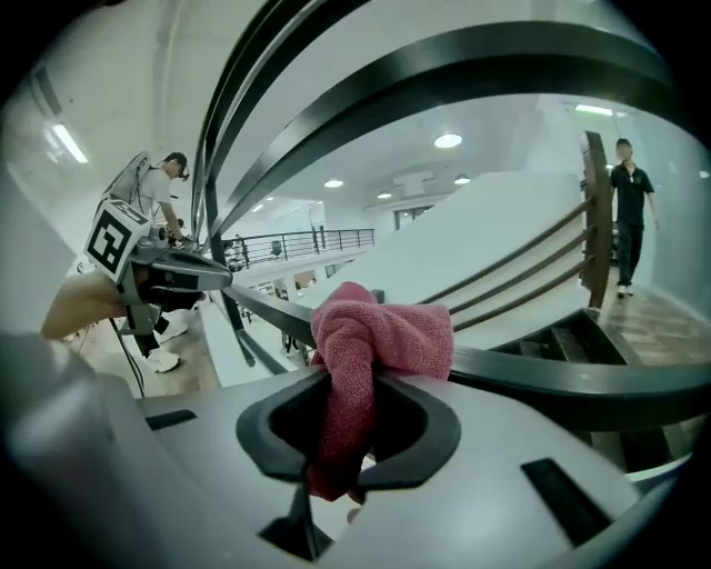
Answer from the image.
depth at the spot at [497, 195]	104 cm.
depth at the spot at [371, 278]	212 cm.
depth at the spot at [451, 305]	151 cm.
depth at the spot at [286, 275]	566 cm.
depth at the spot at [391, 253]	186 cm.
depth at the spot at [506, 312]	116 cm.
